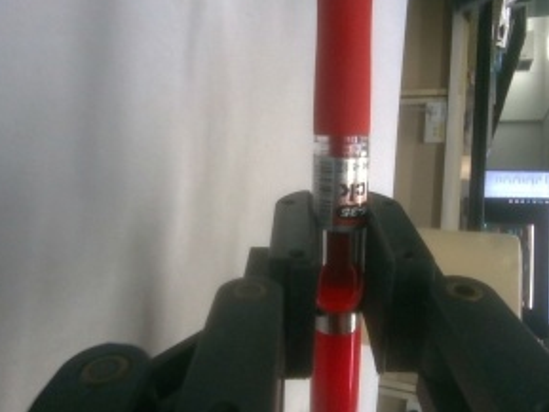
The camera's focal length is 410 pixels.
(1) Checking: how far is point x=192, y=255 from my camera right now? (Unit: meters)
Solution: 0.12 meters
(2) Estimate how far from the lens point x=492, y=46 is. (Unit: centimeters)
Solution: 109 centimeters
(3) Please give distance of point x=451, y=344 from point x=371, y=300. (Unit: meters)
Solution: 0.02 meters
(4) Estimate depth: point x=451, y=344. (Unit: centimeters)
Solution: 6 centimeters
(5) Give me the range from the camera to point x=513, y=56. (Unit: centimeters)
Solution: 326 centimeters
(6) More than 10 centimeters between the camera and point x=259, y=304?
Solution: no
